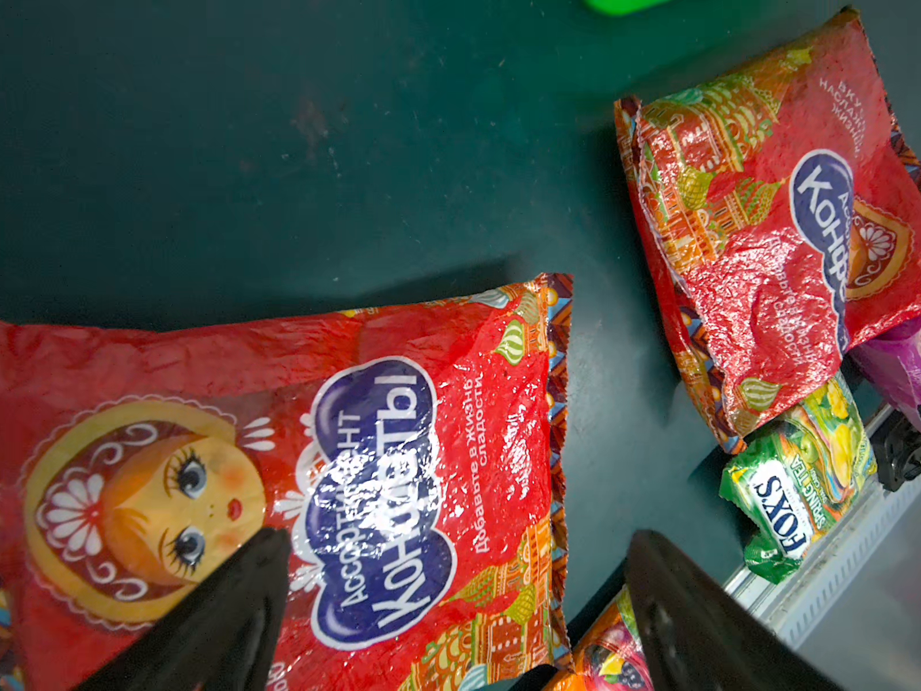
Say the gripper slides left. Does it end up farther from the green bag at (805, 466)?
Yes.

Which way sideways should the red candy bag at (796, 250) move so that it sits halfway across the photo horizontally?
Left.

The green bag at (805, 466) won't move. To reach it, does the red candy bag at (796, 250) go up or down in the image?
Down.

